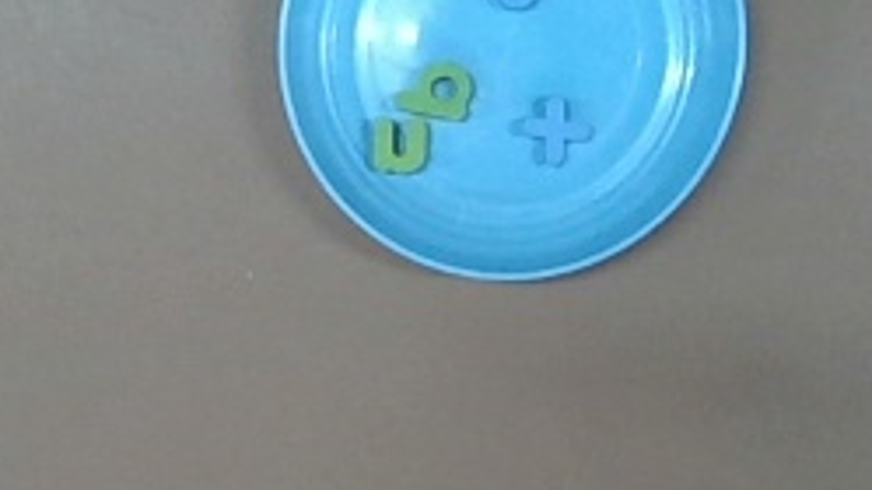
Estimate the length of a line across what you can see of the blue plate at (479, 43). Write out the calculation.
Physical size ≈ 20.1 cm
Endpoints: (278, 43), (747, 43)
Size in pixels = 747 − 278 = 469 px
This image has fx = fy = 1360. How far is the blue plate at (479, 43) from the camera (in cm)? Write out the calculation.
Depth = focal length × physical size / size in pixels = 1360 × 20.1 / 469 = 58.3 cm
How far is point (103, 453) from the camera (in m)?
0.643
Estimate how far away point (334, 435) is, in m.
0.638
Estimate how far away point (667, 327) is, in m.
0.623
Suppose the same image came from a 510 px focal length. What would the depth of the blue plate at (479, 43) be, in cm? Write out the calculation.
Depth = focal length × physical size / size in pixels = 510 × 20.1 / 469 = 21.9 cm
